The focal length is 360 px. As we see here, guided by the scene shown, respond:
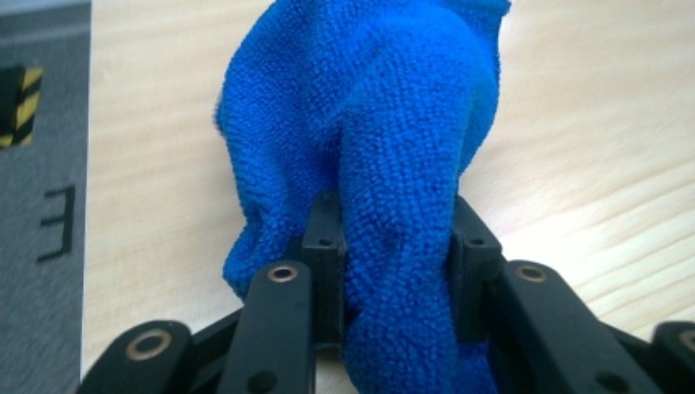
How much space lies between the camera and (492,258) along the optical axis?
0.241 feet

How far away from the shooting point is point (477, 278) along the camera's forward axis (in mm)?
74

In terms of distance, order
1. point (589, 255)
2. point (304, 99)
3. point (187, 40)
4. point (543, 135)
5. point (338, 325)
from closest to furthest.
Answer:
point (338, 325), point (304, 99), point (589, 255), point (543, 135), point (187, 40)

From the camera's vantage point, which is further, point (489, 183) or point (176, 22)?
point (176, 22)

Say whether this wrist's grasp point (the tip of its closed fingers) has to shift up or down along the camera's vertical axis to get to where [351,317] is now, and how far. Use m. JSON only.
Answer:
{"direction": "down", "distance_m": 0.020}

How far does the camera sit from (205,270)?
141 mm

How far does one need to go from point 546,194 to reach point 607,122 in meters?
0.064

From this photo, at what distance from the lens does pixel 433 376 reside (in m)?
0.077

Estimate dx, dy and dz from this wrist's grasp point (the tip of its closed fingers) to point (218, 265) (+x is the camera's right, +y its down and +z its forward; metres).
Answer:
(-0.062, 0.020, 0.031)

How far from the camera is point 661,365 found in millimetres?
56

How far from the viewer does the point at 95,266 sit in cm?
14.2

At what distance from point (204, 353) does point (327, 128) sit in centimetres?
6.2

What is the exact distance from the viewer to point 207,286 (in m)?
0.137

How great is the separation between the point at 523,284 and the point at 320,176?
0.061 metres

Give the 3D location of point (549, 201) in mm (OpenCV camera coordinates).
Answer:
(92, 2, 161)

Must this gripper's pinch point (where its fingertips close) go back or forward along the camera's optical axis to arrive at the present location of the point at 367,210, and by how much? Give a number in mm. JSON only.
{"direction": "back", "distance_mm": 31}

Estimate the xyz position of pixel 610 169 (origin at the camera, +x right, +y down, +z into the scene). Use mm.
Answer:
(126, -13, 170)

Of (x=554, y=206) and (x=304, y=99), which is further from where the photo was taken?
(x=554, y=206)

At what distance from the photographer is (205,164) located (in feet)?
0.553

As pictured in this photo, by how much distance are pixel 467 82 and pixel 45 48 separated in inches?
52.65

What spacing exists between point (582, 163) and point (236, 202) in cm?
16.5

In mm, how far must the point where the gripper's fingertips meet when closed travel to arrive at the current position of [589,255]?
97

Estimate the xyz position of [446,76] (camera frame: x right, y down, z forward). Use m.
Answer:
(0.024, -0.030, 0.088)

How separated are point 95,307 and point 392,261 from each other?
0.122m

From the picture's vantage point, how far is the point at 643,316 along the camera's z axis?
0.435ft

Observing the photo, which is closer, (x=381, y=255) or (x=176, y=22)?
(x=381, y=255)

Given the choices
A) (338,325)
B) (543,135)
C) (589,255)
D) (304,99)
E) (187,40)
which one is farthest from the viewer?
(187,40)
